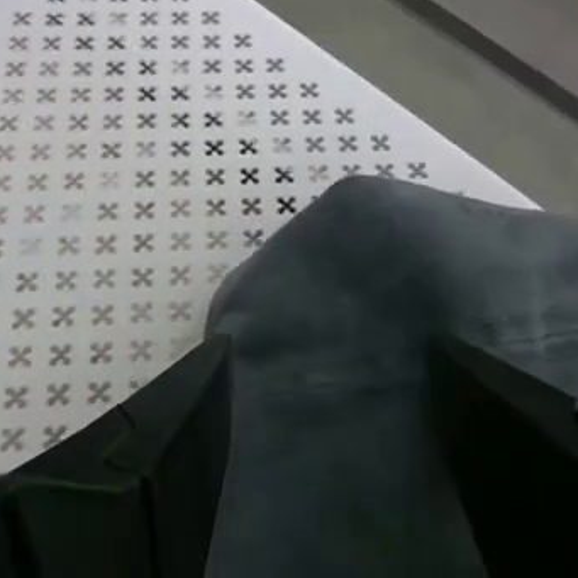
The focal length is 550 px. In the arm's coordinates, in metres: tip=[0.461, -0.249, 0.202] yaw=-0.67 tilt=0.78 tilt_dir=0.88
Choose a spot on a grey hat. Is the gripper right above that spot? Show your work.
Grey hat: pixel (404, 261)
Where the gripper would land: (337, 376)
Gap right in the image: about 0.014 m
Gap up in the image: about 0.024 m
Image right, in the arm's axes = (cos(yaw), sin(yaw)) = (cos(-0.67), sin(-0.67)) = (0.784, -0.621)
Image up, in the arm's axes = (-sin(yaw), cos(yaw)) = (0.621, 0.784)
Move = gap right * image right + gap up * image up = 0.014 * (0.784, -0.621) + 0.024 * (0.621, 0.784) = (0.026, 0.010) m
New position = tip + move = (0.461, -0.249) + (0.026, 0.010) = (0.487, -0.239) m
Length of the move = sqrt(0.026^2 + 0.010^2) = 0.028 m
Lined up (within 0.02 m)? 0.028 >= 0.02, so no
